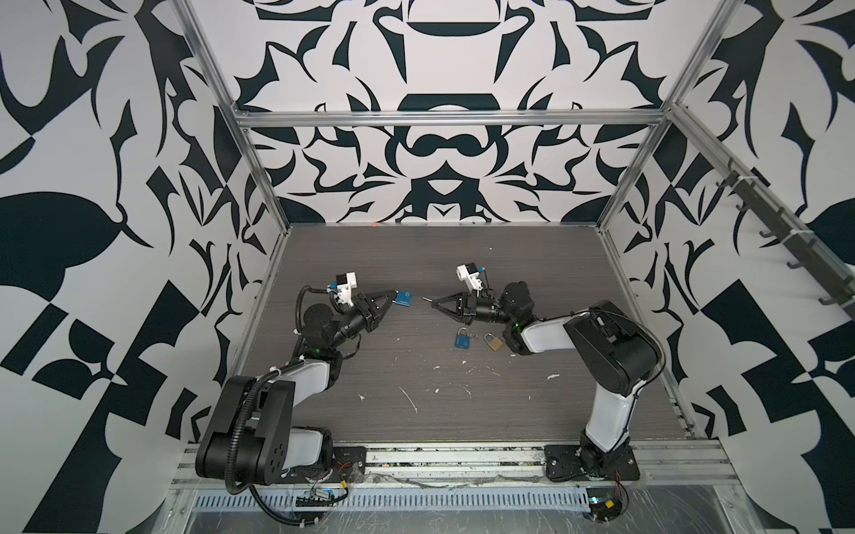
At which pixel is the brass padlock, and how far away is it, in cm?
(495, 343), 94.7 cm
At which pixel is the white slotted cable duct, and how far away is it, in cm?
(453, 499), 71.9 cm
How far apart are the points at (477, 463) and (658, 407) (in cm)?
47.7
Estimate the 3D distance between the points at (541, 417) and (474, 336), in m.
0.26
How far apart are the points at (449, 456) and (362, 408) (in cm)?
23.9
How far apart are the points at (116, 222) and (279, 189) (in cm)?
58.3
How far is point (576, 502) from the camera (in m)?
0.72
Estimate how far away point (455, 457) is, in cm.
77.1
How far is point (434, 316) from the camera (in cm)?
80.9
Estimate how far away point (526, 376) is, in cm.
89.1
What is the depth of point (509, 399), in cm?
85.5
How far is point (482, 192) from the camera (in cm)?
117.8
